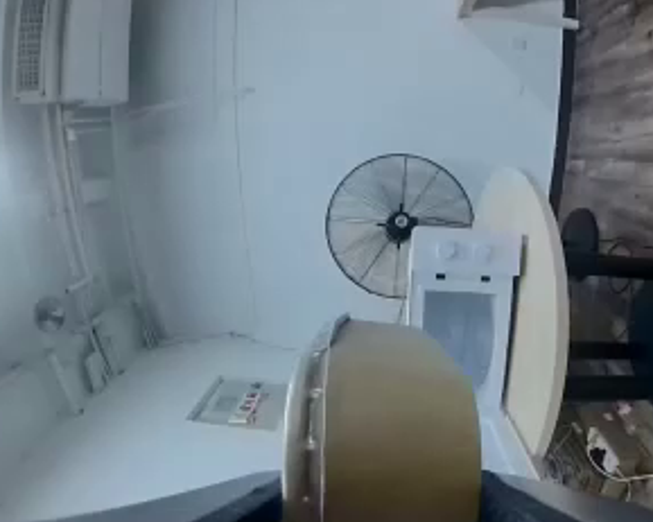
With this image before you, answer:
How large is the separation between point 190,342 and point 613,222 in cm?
298.2

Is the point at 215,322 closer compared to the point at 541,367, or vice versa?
the point at 541,367

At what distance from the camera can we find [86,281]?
6.952ft

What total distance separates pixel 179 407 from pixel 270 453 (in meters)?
0.717

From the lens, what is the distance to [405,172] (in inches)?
71.23

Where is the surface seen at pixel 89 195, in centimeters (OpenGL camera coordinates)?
(-171.4, 50.1, -230.3)

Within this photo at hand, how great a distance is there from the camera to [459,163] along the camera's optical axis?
2007 millimetres

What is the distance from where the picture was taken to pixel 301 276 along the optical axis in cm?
244.3

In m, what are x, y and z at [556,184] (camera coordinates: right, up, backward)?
(1.460, 0.542, -1.894)

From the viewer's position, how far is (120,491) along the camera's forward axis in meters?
1.314

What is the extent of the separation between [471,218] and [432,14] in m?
1.298

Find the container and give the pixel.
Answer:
(387, 491)

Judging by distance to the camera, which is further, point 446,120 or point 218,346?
point 218,346

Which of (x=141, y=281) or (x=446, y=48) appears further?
(x=141, y=281)

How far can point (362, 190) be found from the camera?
183.9 centimetres

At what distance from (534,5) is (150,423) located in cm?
337.7

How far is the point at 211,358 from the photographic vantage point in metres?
2.455

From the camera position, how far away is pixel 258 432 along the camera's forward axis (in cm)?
170.0
